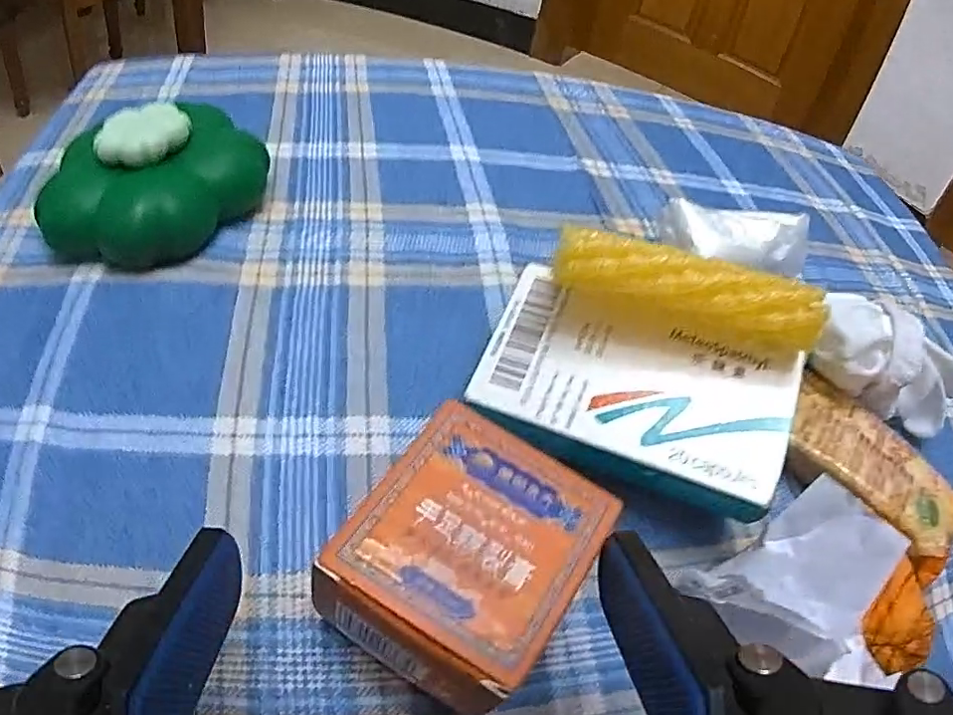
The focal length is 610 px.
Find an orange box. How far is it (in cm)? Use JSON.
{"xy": [469, 586], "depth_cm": 10.6}
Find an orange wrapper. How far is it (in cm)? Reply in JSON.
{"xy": [880, 475], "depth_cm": 15.9}
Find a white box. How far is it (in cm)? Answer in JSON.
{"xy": [644, 405], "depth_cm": 15.3}
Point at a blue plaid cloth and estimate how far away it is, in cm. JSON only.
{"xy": [134, 357], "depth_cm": 18.1}
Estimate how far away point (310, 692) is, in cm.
12.9
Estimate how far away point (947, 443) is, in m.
0.20
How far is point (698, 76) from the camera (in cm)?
164.7
